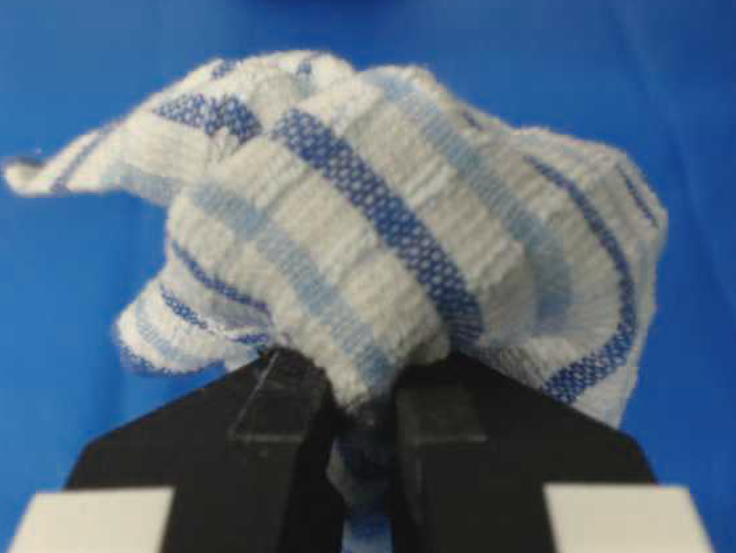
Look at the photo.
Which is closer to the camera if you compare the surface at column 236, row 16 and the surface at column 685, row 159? The surface at column 685, row 159
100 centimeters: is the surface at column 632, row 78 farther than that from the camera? No
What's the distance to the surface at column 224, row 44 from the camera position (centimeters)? Around 52.0 centimeters
